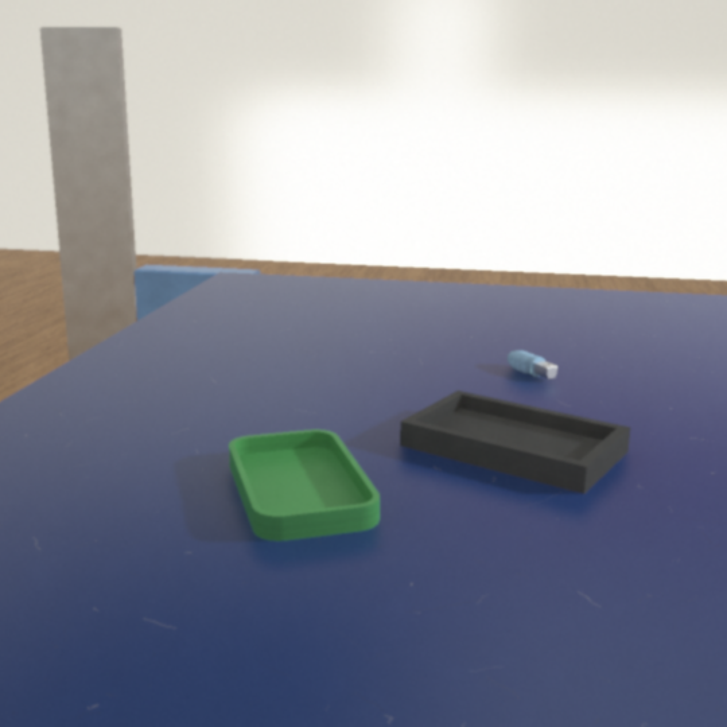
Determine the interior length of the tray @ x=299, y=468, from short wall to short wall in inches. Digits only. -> 3.2
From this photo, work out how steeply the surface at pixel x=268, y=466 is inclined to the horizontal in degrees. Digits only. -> 0
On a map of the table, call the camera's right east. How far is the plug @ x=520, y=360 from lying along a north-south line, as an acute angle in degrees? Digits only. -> 31
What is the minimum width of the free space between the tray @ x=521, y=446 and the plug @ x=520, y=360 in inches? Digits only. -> 3.1
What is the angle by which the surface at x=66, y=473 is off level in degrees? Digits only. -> 0
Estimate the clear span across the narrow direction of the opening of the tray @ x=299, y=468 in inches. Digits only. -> 1.8
